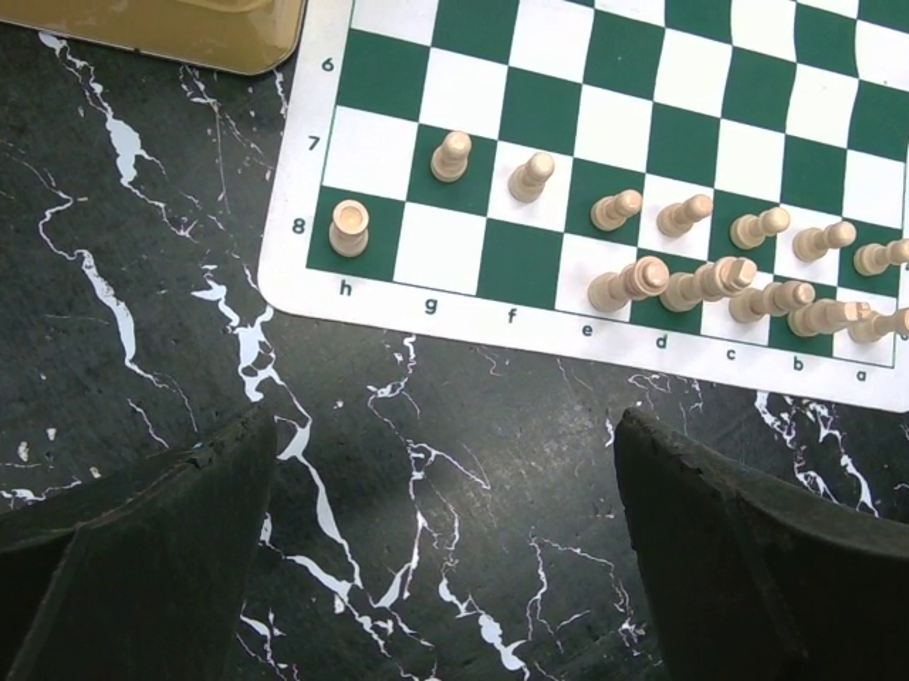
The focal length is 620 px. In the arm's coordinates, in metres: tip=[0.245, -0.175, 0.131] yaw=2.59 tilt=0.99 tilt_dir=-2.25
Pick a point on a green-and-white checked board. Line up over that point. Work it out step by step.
Green-and-white checked board: at (759, 102)
Where the gripper would land: (391, 414)
Offset right in the picture ≈ 0.183 m
Offset up in the picture ≈ 0.157 m
Picture right, in the arm's axes = (cos(yaw), sin(yaw)) = (cos(2.59), sin(2.59)) = (-0.852, 0.524)
Picture up, in the arm's axes = (-sin(yaw), cos(yaw)) = (-0.524, -0.852)
Move = offset right · picture right + offset up · picture up = 0.183 · (-0.852, 0.524) + 0.157 · (-0.524, -0.852) = (-0.238, -0.038) m
Target = tip + move = (0.245, -0.175) + (-0.238, -0.038) = (0.007, -0.213) m
Distance to move = √((-0.238)² + (-0.038)²) = 0.241 m
Lined up already (within 0.02 m)? 0.241 ≥ 0.02, so no
